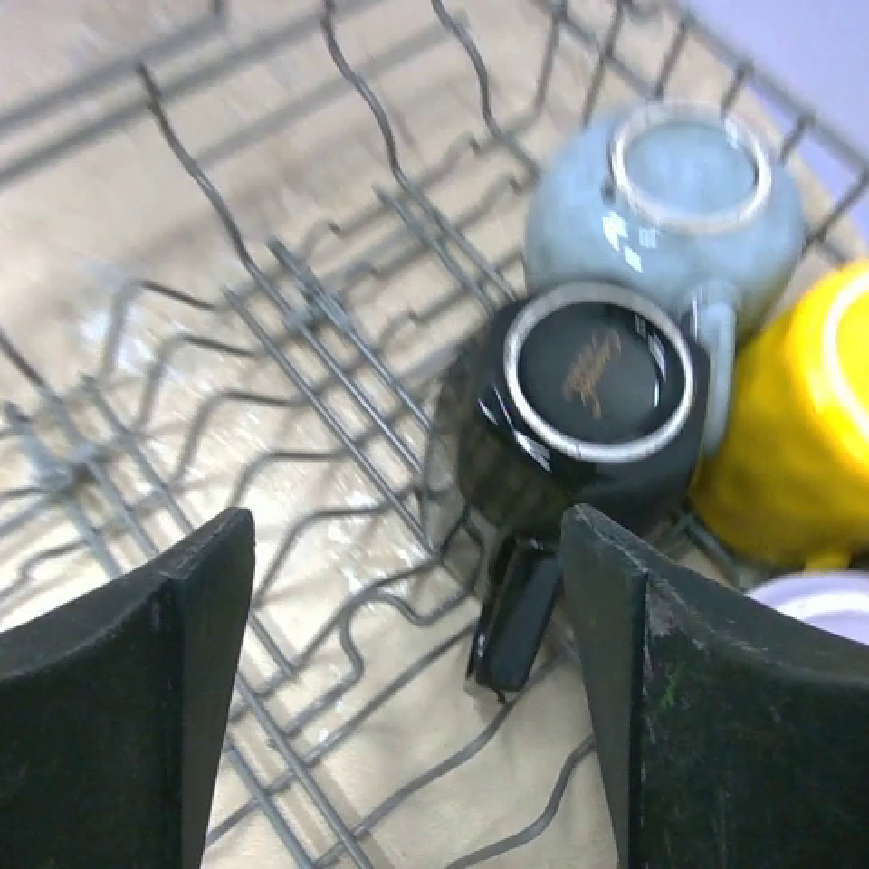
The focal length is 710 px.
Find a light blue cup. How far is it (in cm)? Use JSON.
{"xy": [667, 203], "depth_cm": 22.6}
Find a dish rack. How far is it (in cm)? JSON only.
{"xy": [238, 362], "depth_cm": 30.5}
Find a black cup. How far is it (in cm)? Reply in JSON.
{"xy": [571, 402], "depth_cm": 17.3}
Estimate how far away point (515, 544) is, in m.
0.196
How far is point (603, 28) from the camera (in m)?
0.386
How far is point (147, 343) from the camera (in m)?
0.308
